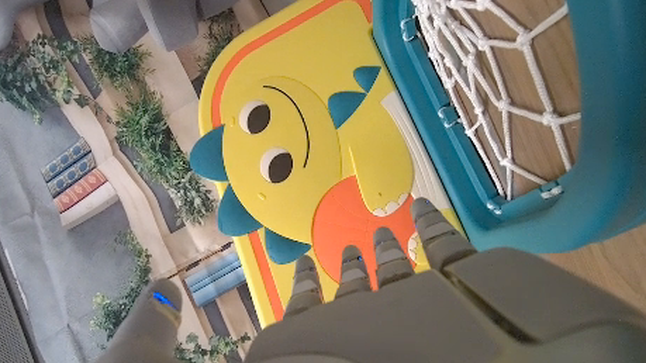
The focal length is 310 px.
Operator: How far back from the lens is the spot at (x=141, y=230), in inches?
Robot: 24.9
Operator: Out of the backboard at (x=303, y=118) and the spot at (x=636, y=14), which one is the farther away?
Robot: backboard at (x=303, y=118)
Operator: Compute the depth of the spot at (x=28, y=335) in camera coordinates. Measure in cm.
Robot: 106.5
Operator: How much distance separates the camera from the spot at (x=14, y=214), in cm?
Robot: 65.5
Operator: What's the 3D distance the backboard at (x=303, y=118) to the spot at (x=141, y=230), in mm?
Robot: 469
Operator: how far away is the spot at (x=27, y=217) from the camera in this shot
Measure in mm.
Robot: 655
